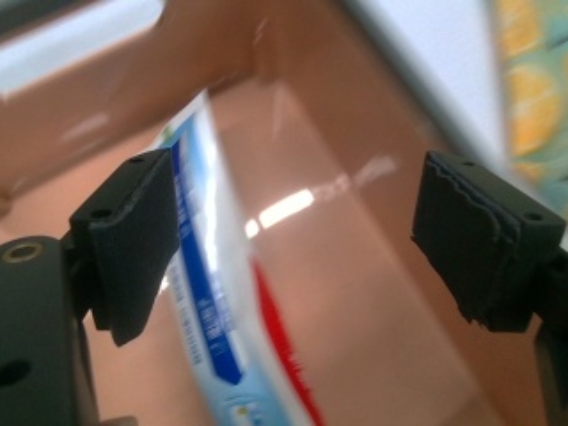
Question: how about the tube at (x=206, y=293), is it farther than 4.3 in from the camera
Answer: Yes.

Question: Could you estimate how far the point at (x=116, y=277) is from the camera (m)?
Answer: 0.077 m.

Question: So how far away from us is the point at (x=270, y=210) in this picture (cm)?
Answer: 19.4 cm.

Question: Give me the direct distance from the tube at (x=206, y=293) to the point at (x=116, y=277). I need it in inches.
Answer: 2.7 in.

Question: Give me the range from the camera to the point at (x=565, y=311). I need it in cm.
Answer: 7.2 cm.

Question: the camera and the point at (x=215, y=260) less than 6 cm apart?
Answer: No.

